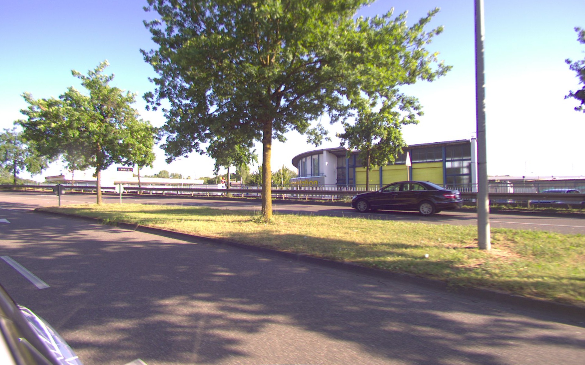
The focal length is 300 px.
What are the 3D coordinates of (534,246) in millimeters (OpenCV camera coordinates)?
(4843, 1246, 5979)

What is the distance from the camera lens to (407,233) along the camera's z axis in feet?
24.9

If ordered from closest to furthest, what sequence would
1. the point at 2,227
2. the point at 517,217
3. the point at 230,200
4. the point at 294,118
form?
the point at 294,118, the point at 2,227, the point at 517,217, the point at 230,200

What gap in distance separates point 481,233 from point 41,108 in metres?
19.2

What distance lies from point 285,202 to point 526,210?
12913 mm

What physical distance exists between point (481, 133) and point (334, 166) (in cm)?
2990

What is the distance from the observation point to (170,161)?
36.6 feet

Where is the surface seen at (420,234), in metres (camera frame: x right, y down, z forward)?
(3.20, 1.27, 7.38)

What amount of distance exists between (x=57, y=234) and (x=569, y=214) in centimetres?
1815

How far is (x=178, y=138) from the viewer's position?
10756mm

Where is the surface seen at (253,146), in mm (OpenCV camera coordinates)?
(-1415, -1403, 12545)

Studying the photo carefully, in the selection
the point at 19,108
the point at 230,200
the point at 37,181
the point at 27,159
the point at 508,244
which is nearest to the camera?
the point at 508,244

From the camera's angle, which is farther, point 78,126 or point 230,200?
point 230,200

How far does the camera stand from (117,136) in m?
16.2

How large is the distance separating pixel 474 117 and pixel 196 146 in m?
7.74

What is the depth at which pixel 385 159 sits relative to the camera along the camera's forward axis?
18644 millimetres

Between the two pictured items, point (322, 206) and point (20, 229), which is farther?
point (322, 206)

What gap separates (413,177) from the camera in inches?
1215

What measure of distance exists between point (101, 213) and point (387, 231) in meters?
11.4

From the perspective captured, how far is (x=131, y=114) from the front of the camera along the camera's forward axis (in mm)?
17171

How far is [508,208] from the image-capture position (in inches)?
528

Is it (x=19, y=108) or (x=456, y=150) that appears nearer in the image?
(x=19, y=108)

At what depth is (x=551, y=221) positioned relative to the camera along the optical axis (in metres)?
10.4
